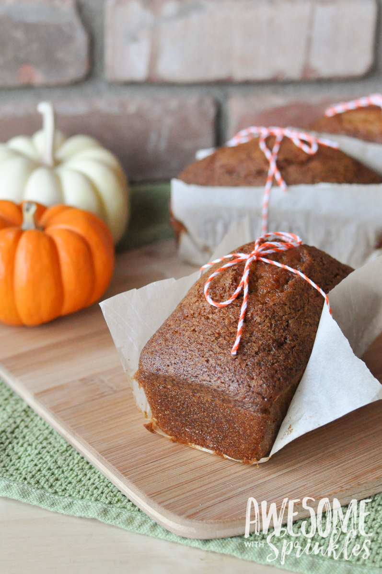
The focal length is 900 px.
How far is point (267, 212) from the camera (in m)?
0.578
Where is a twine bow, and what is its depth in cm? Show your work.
Position in the image: (248, 260)
Endpoints: (214, 306), (298, 236)
Size in pixels = √((298 - 214)² + (306 - 236)²) = 109 px
True size ≈ 5.5 cm
Depth = focal length · true size / size in pixels = 900 · 5.5 / 109 = 45.4 cm
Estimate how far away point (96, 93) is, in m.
0.698
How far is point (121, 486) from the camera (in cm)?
41.3
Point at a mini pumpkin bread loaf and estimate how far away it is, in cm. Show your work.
Position in the image: (258, 367)
Endpoints: (173, 439), (316, 249)
Size in pixels = √((316 - 173)² + (439 - 249)²) = 238 px
True size ≈ 11.3 cm
Depth = focal length · true size / size in pixels = 900 · 11.3 / 238 = 42.7 cm
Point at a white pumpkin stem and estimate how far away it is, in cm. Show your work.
Position in the image: (48, 131)
Endpoints: (46, 101), (50, 166)
Size in pixels = √((50 - 46)² + (166 - 101)²) = 65 px
True size ≈ 4.5 cm
Depth = focal length · true size / size in pixels = 900 · 4.5 / 65 = 62.3 cm
